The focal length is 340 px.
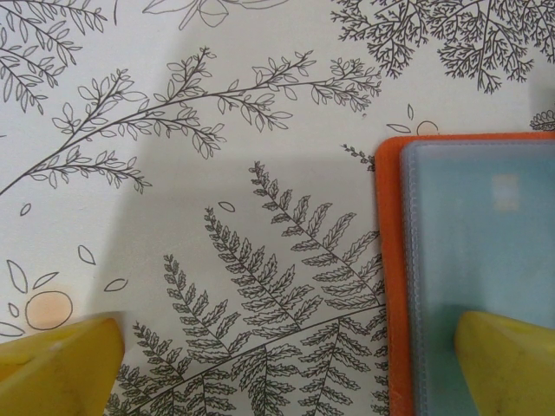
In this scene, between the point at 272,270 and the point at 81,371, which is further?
the point at 272,270

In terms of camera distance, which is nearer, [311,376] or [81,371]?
[81,371]

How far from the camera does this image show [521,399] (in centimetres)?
6.9

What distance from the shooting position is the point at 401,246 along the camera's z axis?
3.98 inches

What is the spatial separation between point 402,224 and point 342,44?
0.200 feet

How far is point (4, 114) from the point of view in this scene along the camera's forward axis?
100mm

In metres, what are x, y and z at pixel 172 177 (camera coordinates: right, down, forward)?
(-0.032, -0.009, 0.101)

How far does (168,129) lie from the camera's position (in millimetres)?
103

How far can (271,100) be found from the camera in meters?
0.11

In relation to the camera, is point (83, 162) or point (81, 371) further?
point (83, 162)

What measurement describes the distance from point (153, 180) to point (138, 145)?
12 millimetres

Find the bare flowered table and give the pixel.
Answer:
(173,217)

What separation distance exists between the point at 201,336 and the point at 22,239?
2.32 inches

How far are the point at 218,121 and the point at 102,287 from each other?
5.9 centimetres

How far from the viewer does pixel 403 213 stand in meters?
0.10

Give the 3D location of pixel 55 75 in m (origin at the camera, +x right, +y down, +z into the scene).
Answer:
(-0.068, -0.040, 0.102)

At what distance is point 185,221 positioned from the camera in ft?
0.33

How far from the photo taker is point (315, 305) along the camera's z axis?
0.10 meters
